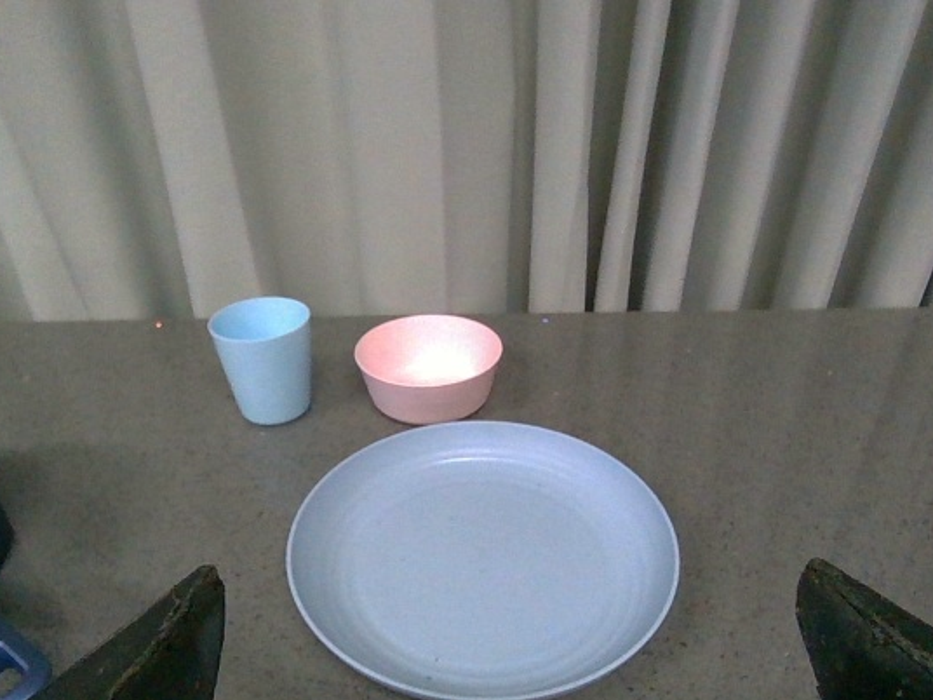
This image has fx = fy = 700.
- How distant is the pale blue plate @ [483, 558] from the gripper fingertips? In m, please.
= 0.323
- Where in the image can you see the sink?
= no sink in this image
